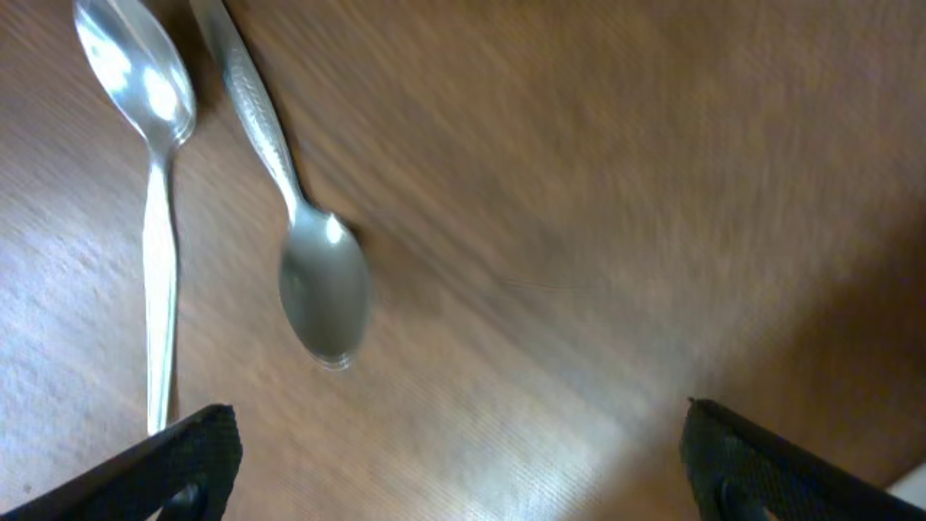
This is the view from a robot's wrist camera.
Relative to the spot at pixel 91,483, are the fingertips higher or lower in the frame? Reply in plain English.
In the frame, the fingertips appear higher than the spot at pixel 91,483.
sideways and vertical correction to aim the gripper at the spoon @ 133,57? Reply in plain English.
The in-plane displacement between the gripper axis and the spoon @ 133,57 amounts to 8.7 cm to the left and 6.7 cm up.
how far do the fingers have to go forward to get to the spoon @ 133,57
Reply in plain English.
The approach-axis offset between the TCP and the spoon @ 133,57 is 6.4 cm.
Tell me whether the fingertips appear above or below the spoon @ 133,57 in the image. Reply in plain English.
The fingertips appear below the spoon @ 133,57 in the image.
